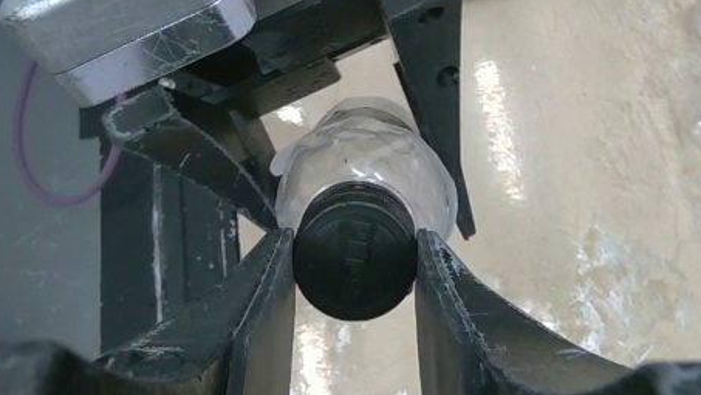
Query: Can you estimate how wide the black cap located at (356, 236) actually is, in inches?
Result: I'd put it at 1.1 inches.
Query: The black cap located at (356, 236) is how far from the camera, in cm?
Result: 14.1 centimeters from the camera.
